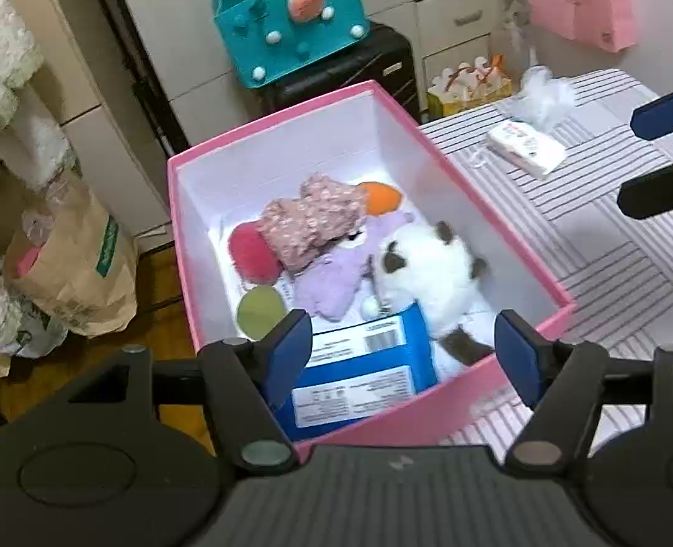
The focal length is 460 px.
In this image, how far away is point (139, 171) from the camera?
1.223m

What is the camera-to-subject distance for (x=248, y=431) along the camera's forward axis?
72mm

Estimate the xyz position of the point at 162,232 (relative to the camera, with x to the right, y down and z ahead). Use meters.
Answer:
(-0.558, -0.117, 1.403)

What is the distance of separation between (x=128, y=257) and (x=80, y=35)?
0.581 metres

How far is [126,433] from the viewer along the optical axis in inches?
2.61

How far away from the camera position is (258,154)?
0.421m

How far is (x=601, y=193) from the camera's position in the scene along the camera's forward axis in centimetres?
40.2

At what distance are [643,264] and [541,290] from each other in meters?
0.173

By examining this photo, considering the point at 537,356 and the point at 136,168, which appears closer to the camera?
the point at 537,356

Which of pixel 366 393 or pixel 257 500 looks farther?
pixel 366 393

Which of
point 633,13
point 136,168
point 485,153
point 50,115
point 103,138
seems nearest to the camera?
point 485,153

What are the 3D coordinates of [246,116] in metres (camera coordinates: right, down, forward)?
(-0.239, -0.396, 1.130)

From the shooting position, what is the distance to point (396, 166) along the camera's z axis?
437mm

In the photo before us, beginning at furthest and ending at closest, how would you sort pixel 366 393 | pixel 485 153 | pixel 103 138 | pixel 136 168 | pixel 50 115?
pixel 136 168 > pixel 103 138 > pixel 50 115 > pixel 485 153 > pixel 366 393

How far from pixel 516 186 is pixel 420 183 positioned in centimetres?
11.6

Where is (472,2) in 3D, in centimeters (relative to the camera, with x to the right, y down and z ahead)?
(38.5, -79.2, 114.7)

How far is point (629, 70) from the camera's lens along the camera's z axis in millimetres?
886

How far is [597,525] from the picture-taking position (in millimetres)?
44

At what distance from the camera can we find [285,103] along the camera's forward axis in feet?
3.000

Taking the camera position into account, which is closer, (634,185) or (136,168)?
(634,185)

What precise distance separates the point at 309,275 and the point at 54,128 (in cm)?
100.5

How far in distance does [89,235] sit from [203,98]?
43.5 centimetres

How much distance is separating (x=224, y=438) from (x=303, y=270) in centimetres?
31.8
